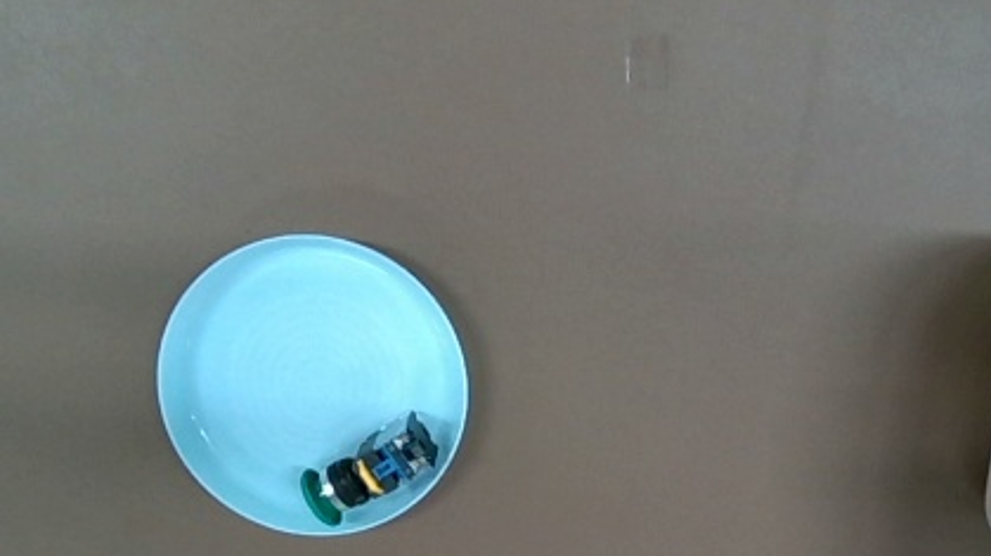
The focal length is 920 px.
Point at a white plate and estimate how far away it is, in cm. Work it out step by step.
Location: (306, 339)
Edges: (159, 384), (467, 384)
Size in the image = 467 - 159 = 308 px
True size ≈ 18.4 cm
Depth = focal length × true size / size in the image = 920 × 18.4 / 308 = 55.0 cm
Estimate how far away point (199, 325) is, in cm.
54.6
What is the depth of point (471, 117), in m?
0.527
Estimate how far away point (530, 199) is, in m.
0.536
